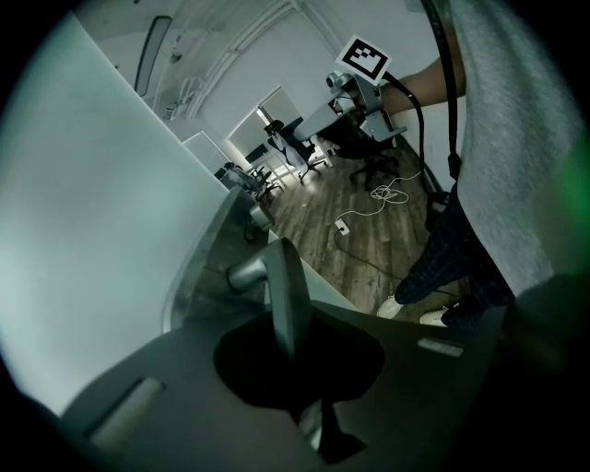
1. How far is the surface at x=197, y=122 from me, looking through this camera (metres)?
around 2.35 m
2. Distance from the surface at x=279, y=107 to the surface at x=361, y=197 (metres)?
around 2.47 m
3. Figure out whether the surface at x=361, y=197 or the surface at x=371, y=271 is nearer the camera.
the surface at x=371, y=271
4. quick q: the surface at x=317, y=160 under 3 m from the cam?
yes
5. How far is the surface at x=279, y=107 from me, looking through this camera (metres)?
around 2.19 m
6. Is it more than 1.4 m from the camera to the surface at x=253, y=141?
yes
